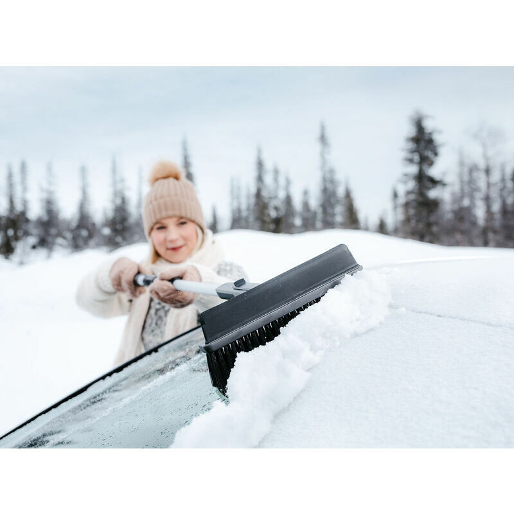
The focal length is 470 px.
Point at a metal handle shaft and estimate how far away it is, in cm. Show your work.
Position in the image: (200, 286)
Edge pixels: (133, 279), (257, 284)
Size in the image = √((257 - 133)² + (284 - 279)²) = 124 px
Actual size ≈ 34.6 cm
Distance from the camera = focal length × actual size / size in the image = 470 × 34.6 / 124 = 131.1 cm
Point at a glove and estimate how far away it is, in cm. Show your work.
Position in the image: (170, 290)
Edge pixels: (153, 297), (199, 274)
Size in the image = √((199 - 153)² + (297 - 274)²) = 51 px
Actual size ≈ 17.2 cm
Distance from the camera = focal length × actual size / size in the image = 470 × 17.2 / 51 = 158.5 cm
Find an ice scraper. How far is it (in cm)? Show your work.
Position in the image: (259, 306)
Edge pixels: (203, 335), (354, 259)
Size in the image = √((354 - 203)² + (335 - 259)²) = 169 px
Actual size ≈ 35.6 cm
Distance from the camera = focal length × actual size / size in the image = 470 × 35.6 / 169 = 99.0 cm
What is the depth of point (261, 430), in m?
0.808
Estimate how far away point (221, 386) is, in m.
0.933
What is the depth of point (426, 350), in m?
0.872
